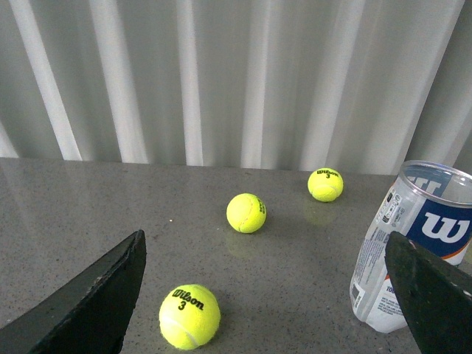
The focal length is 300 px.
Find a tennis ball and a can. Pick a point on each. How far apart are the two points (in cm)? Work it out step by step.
Tennis ball: pixel (189, 316), depth ≈ 30.7 cm
Can: pixel (378, 257), depth ≈ 32.5 cm
Difference across the image ≈ 21.5 cm
Depth difference = 32.5 - 30.7 = 1.8 cm
Total distance = √(difference across the image² + depth difference²) = √(21.5² + 1.8²) = 21.6 cm
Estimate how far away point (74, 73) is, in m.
0.600
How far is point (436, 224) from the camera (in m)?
0.264
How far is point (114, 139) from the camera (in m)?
0.691
